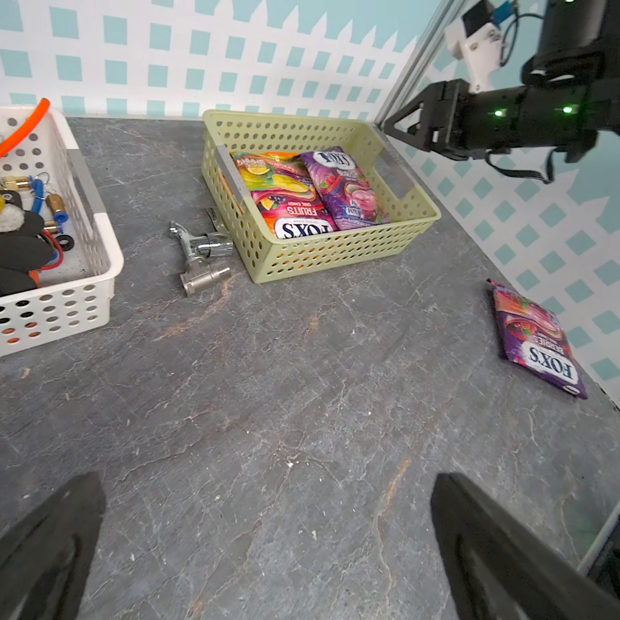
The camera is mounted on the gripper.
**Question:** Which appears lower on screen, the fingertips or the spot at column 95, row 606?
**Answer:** the spot at column 95, row 606

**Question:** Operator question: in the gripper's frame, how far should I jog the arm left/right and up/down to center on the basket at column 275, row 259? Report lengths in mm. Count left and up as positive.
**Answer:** (-16, -48)

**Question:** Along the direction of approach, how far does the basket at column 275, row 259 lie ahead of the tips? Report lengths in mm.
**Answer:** 300

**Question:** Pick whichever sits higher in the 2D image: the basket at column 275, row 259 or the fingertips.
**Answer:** the basket at column 275, row 259

